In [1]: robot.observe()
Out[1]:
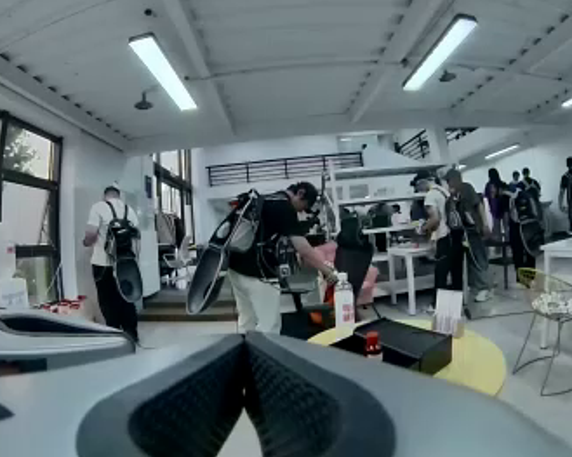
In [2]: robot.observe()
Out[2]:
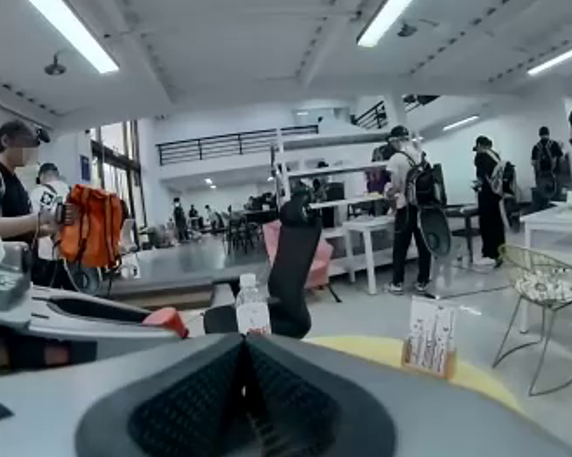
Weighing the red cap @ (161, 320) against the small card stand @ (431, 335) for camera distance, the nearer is the red cap.
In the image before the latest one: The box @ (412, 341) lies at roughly 0.7 m from the camera.
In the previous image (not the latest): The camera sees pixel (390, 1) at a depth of 1.7 m.
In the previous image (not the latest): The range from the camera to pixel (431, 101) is 3.8 m.
